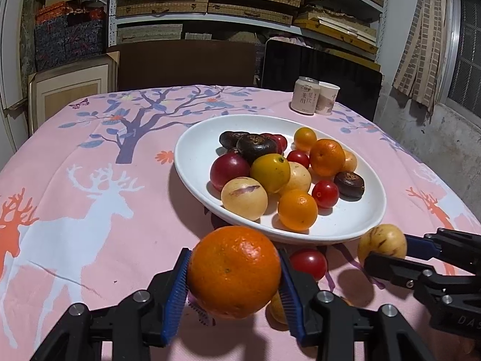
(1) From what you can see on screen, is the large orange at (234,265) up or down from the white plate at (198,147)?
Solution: down
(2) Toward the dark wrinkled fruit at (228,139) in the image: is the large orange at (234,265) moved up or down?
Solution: up
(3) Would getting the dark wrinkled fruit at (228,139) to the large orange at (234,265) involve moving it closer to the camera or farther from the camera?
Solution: closer
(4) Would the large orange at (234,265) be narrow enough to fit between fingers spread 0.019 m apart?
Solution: no
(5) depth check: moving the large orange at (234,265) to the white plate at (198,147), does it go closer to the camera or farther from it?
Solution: farther
